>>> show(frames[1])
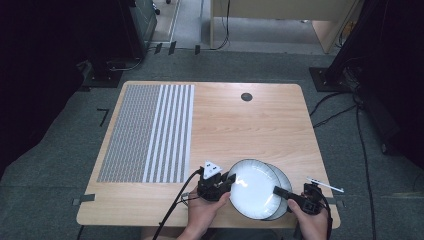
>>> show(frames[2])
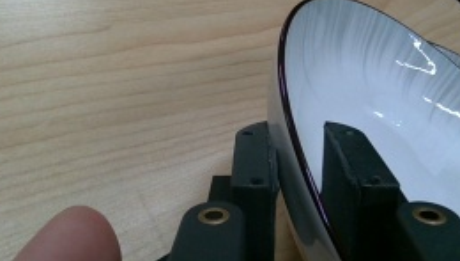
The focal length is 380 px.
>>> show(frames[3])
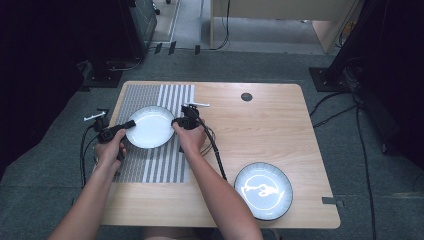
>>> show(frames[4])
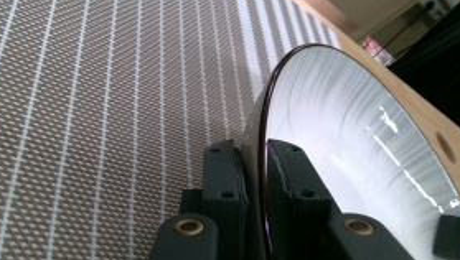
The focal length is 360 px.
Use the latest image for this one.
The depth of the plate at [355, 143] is 19.1 cm.
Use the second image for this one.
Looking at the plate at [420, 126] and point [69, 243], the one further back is the plate at [420, 126].
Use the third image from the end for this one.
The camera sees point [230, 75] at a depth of 20.5 cm.
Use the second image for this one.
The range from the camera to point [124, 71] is 18.4 cm.
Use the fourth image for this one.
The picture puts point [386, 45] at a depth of 193.3 cm.
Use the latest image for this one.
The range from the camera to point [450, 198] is 19.5 cm.
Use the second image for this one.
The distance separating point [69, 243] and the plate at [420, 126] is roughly 17.7 cm.
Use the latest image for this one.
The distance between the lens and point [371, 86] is 19.5 cm.
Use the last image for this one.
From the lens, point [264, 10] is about 28.6 cm away.
